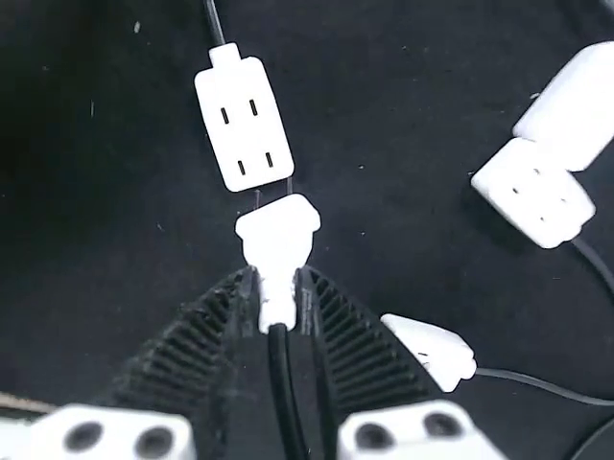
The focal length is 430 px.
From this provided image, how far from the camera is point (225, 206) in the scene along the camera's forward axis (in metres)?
0.205

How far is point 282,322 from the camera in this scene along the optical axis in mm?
119

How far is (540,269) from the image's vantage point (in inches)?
9.00

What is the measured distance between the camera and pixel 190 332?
9.9 cm

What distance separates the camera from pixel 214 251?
21.2cm

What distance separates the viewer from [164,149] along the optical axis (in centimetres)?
19.4

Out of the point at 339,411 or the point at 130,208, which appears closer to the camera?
the point at 339,411

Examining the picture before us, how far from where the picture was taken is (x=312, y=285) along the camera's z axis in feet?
0.404

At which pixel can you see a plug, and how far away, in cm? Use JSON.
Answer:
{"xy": [279, 229], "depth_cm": 13.1}

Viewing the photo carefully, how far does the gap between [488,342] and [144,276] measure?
0.612ft

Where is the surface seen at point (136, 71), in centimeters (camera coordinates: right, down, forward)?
(-6.9, -6.4, 18.3)

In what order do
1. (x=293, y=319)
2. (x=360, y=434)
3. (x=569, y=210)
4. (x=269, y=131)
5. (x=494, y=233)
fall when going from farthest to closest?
1. (x=494, y=233)
2. (x=569, y=210)
3. (x=269, y=131)
4. (x=293, y=319)
5. (x=360, y=434)

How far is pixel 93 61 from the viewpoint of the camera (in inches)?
7.10

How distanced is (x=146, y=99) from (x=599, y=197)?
0.724 feet

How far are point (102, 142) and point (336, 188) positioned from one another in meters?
0.106

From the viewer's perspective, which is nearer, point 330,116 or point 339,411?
point 339,411

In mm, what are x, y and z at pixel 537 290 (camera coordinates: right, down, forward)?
(126, 35, 233)

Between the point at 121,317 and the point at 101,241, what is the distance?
0.042m
